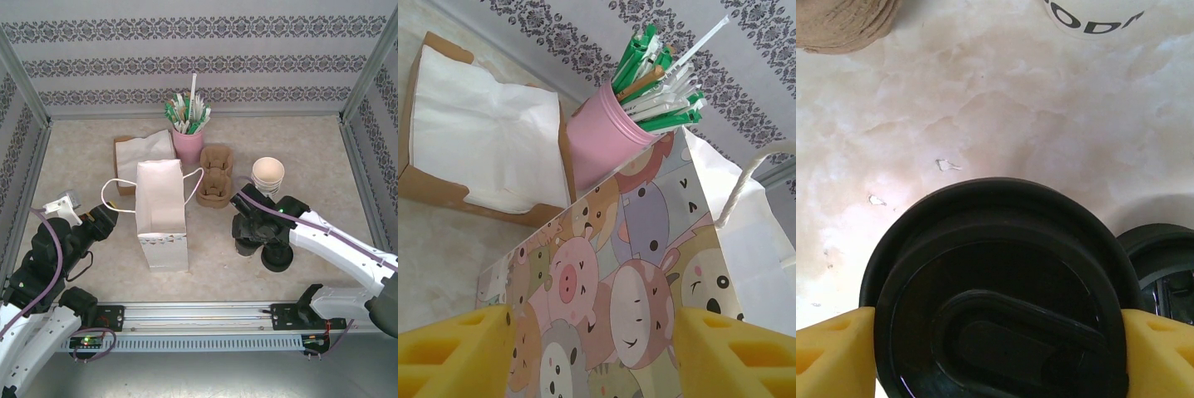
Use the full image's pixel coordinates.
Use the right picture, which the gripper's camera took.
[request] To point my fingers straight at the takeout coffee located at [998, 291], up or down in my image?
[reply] up
